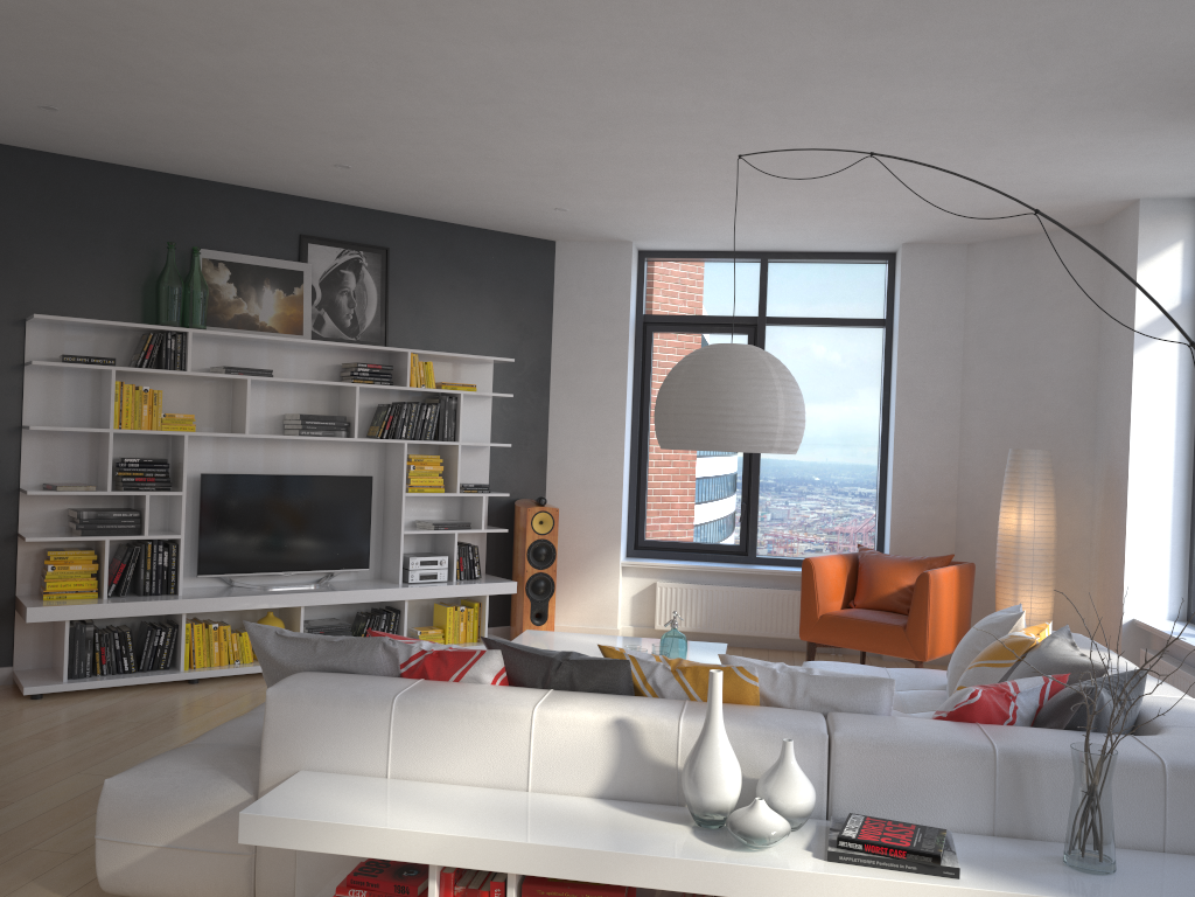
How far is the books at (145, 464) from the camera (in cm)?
603.3
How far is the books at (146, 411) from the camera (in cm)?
600.7
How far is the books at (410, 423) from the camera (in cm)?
696.4
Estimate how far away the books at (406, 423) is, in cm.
693.8
